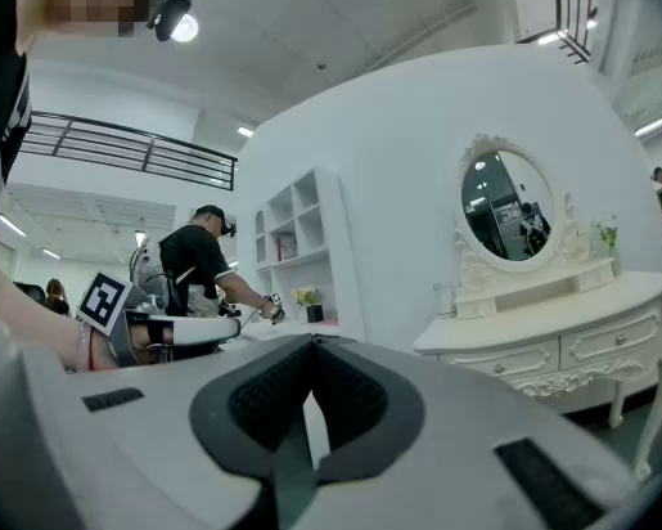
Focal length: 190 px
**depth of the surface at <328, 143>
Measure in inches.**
approx. 61.5 inches

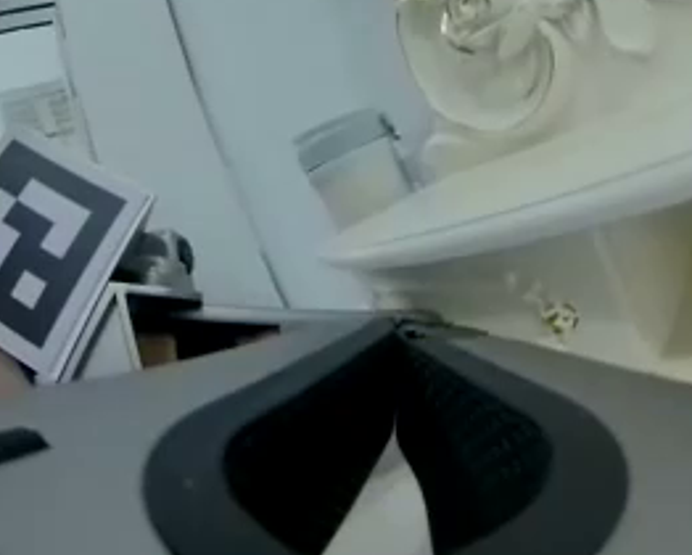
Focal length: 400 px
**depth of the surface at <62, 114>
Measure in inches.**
approx. 117.7 inches

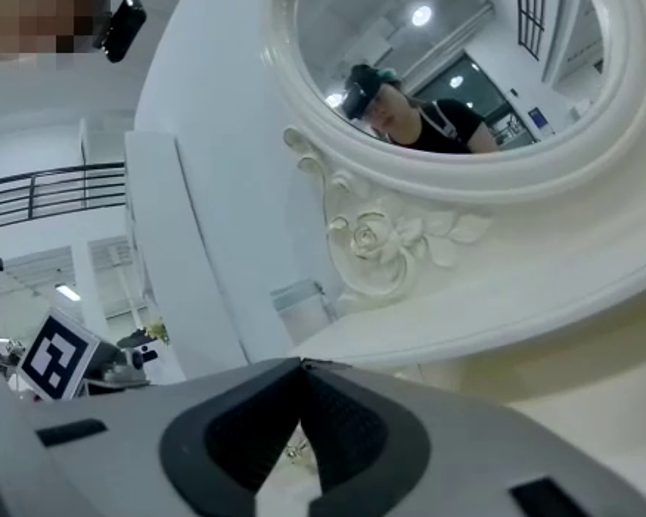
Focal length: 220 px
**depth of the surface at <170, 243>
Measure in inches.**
approx. 30.2 inches

